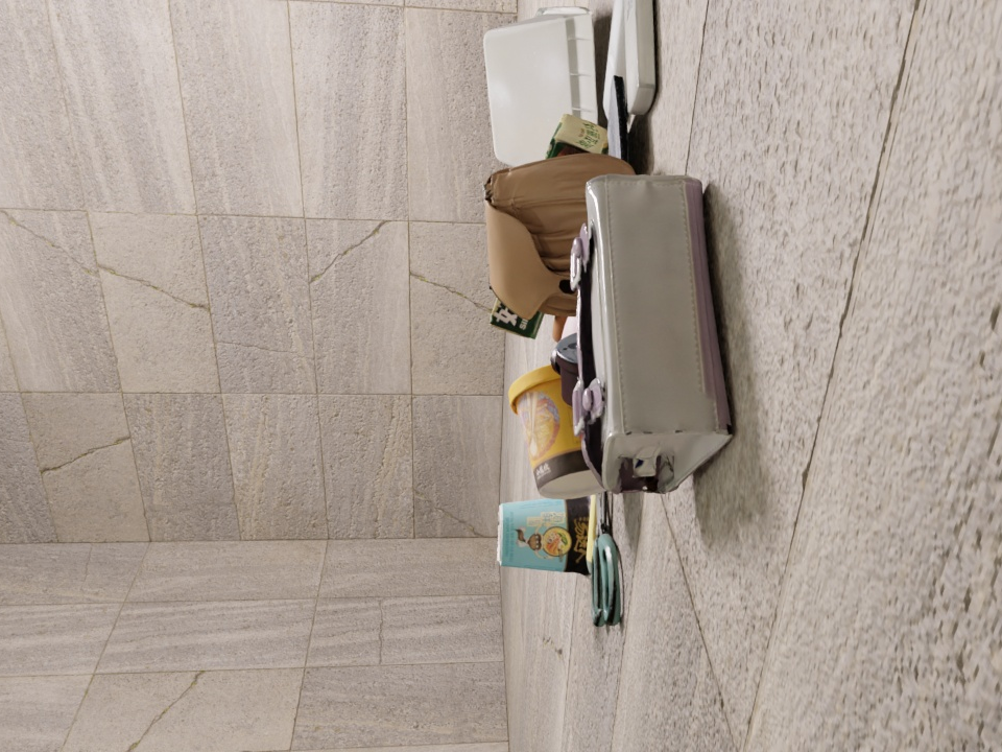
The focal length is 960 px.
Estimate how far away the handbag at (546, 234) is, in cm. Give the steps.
Endpoints: (559, 155), (559, 317)
True size ≈ 15.5 cm
Size in the image = 317 − 155 = 162 px
Depth = focal length × true size ÷ size in the image = 960 × 15.5 ÷ 162 = 91.9 cm
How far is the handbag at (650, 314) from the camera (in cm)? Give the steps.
Endpoints: (652, 174), (650, 493)
True size ≈ 23.0 cm
Size in the image = √((652 − 650)² + (493 − 174)²) = 319 px
Depth = focal length × true size ÷ size in the image = 960 × 23.0 ÷ 319 = 69.2 cm
